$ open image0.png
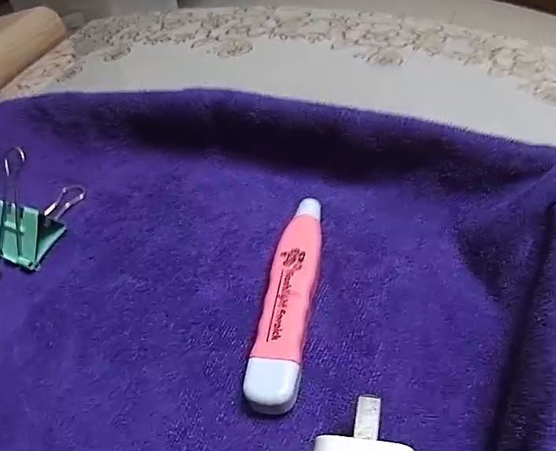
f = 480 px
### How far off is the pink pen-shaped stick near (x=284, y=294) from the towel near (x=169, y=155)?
Around 11.7 cm, point to point.

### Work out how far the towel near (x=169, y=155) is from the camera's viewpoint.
The camera is 24.1 cm from the towel near (x=169, y=155).

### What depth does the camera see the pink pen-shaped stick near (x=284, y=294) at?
Approximately 15.7 cm.

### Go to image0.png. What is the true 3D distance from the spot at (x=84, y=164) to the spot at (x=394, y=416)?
The distance is about 20.8 cm.

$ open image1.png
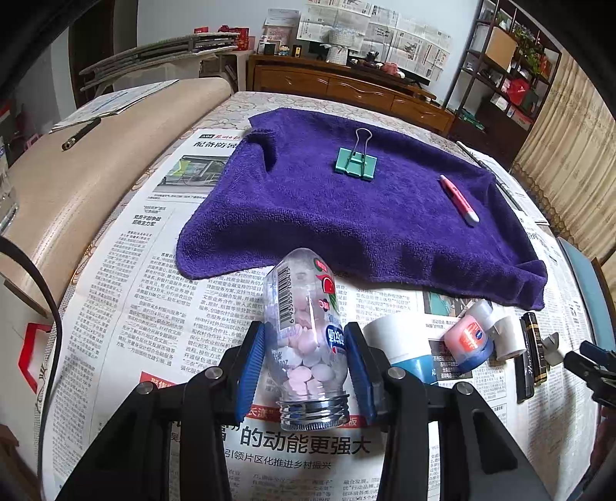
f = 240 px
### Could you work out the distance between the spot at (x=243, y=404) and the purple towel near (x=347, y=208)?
They're about 17.1 cm apart.

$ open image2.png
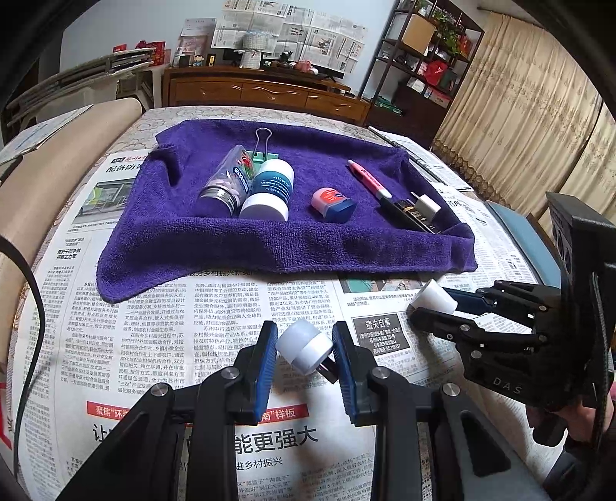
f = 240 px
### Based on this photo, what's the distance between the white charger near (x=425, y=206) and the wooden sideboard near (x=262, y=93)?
They're about 191.5 cm apart.

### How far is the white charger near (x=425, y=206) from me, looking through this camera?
It's about 25.2 cm away.

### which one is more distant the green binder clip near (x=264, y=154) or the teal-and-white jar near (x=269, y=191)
The green binder clip is further.

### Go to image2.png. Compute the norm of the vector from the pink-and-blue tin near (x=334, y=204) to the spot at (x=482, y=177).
Just about 260.4 cm.

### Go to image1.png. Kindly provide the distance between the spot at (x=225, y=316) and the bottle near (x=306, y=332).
It comes to 6.5 cm.

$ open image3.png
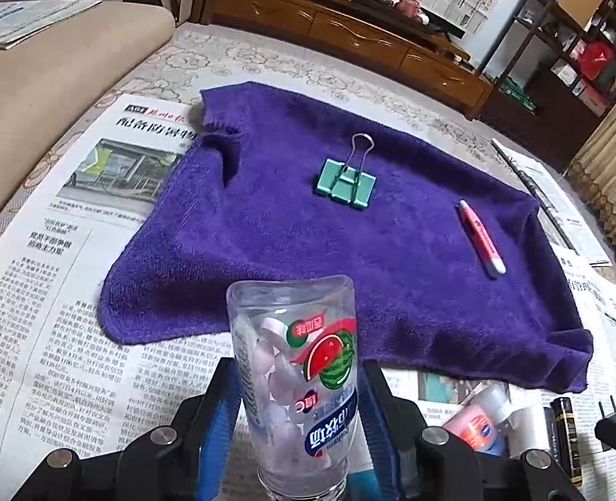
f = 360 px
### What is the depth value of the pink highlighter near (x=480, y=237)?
Its depth is about 29.5 cm.

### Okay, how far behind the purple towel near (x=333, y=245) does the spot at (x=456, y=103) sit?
About 175.1 cm.

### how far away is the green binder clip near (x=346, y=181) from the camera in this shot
Roughly 26.5 cm from the viewpoint.

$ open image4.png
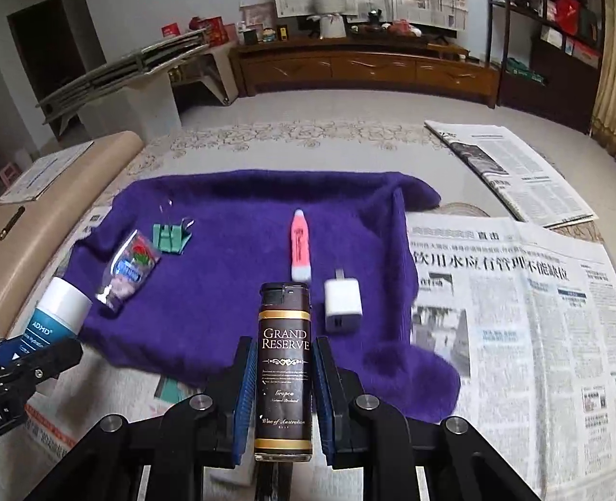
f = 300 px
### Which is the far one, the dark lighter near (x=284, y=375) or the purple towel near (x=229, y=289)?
That's the purple towel.

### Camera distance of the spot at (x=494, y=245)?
Its depth is about 25.5 cm.

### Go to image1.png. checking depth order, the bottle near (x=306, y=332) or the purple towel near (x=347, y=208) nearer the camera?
The bottle is closest.

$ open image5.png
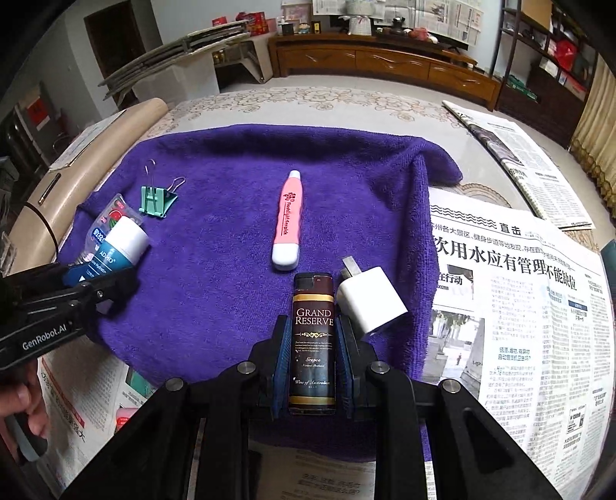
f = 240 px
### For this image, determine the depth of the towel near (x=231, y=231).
Around 16.8 cm.

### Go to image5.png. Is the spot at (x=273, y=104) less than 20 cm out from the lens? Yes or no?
No.

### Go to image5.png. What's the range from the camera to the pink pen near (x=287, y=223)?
Close to 15.2 cm.

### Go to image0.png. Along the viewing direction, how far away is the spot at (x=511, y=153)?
That's 17.1 cm.

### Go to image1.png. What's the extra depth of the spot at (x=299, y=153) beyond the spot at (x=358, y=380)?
by 15.8 cm

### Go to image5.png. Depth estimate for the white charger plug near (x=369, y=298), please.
The depth is 10.9 cm.

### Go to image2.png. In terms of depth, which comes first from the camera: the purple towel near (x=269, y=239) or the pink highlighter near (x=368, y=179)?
The purple towel is nearer the lens.

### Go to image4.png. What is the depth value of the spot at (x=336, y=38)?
Somewhere near 152.9 cm.

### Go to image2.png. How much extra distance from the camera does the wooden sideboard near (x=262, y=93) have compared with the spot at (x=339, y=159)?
Roughly 120.3 cm farther from the camera.

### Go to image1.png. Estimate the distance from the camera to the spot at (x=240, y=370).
Around 7.6 cm.

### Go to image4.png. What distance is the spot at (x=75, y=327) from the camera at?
I'd say 13.6 cm.

